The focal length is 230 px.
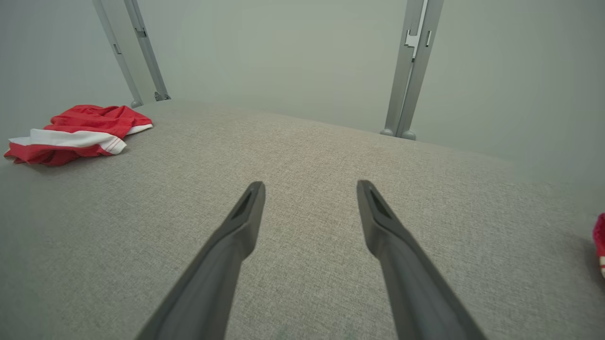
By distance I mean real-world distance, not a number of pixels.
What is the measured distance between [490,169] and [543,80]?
1.171 ft

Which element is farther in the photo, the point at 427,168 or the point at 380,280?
the point at 427,168

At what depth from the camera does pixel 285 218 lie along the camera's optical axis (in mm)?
232

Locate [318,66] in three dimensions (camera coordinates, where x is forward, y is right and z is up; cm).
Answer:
(65.2, 4.6, 28.4)

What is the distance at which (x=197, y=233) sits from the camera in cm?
22.1

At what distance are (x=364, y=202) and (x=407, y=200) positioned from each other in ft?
0.57

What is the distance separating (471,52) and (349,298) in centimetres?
58.4

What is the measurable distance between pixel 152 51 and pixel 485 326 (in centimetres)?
108.2

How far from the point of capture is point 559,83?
0.45m

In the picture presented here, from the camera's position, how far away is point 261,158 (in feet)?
1.04

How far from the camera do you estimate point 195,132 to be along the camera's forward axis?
0.39 metres

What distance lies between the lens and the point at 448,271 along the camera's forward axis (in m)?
0.19

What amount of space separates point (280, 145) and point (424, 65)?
1.444 ft

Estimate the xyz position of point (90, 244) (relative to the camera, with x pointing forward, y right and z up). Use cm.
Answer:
(21.8, -20.5, -7.4)

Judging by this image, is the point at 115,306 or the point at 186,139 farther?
the point at 186,139

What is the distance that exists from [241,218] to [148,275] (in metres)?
0.17

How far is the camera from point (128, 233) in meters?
0.23

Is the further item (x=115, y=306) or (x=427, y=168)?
(x=427, y=168)

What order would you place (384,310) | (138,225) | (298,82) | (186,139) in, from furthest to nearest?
(298,82) → (186,139) → (138,225) → (384,310)

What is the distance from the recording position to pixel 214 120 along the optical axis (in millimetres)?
424

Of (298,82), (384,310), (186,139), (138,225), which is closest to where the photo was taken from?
(384,310)

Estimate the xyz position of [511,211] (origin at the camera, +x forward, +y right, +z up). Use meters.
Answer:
(0.237, 0.219, -0.045)

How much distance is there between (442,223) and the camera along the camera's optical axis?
223 millimetres
